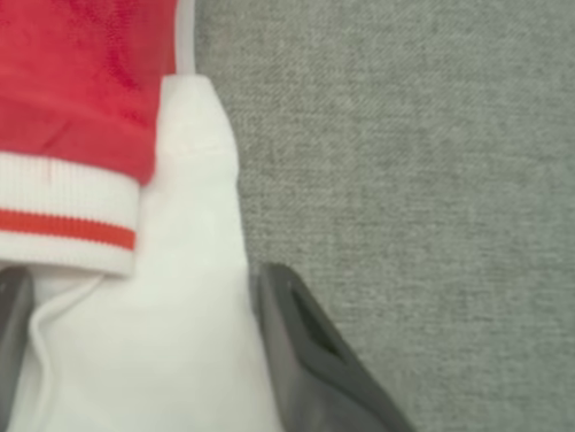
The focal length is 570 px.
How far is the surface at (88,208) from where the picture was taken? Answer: 3.8 inches.
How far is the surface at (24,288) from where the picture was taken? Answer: 3.5 inches.
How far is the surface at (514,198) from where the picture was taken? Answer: 5.3 inches.
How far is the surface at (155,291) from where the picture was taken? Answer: 3.9 inches.
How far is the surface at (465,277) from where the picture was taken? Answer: 4.9 inches.
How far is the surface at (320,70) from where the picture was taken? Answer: 5.1 inches.
